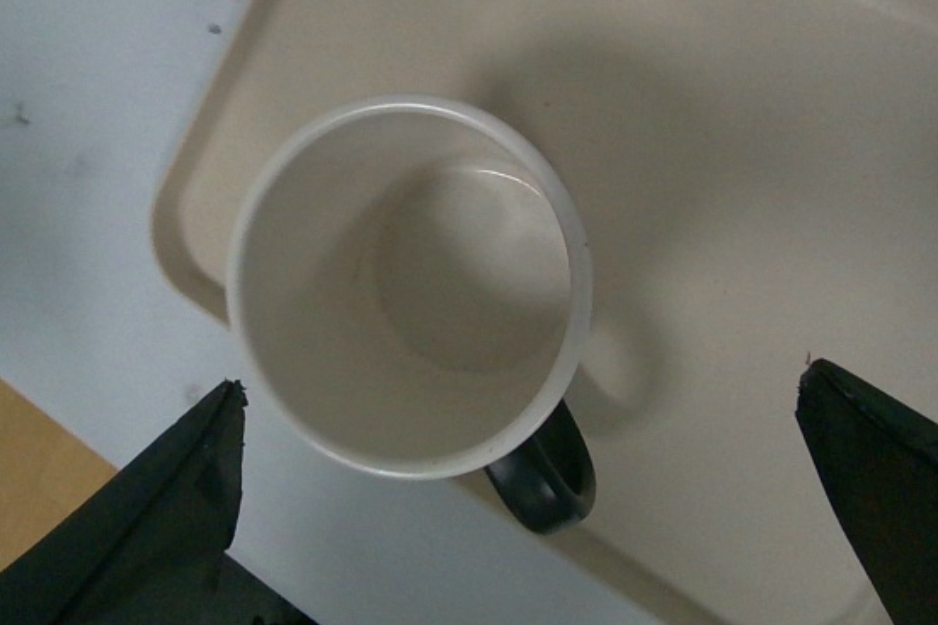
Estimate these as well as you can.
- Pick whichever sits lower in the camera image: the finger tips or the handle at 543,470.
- the handle at 543,470
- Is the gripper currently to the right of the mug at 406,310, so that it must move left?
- yep
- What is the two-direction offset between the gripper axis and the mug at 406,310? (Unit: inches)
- 0.8in to the left, 3.3in down
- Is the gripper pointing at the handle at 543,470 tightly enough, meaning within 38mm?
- nope
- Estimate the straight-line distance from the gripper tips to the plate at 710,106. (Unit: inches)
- 6.6in
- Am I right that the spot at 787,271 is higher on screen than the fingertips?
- yep
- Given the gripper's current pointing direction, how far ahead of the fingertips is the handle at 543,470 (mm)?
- 51mm
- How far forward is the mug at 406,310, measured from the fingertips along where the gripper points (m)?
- 0.130m
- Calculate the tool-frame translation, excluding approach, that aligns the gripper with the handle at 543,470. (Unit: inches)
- 0.8in to the right, 3.1in down
